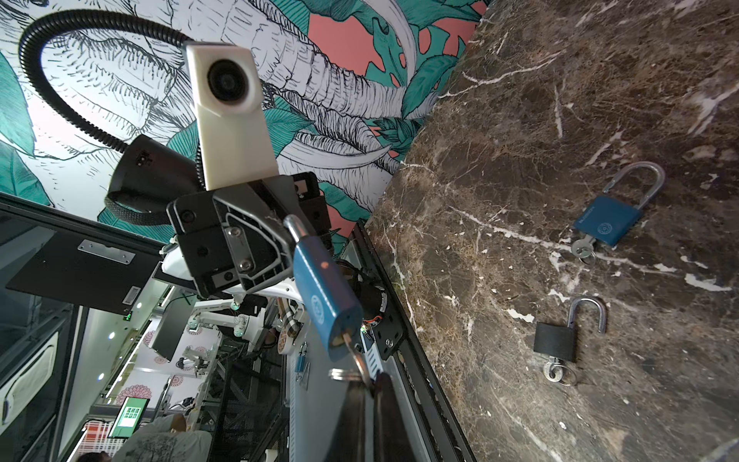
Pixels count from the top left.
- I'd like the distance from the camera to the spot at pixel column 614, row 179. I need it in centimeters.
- Roughly 23.8 centimetres.
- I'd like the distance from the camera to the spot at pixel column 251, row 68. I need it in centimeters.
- Roughly 15.0 centimetres.
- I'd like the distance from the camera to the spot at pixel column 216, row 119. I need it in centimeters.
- Roughly 15.7 centimetres.
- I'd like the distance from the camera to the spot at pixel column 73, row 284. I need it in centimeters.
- Roughly 65.4 centimetres.
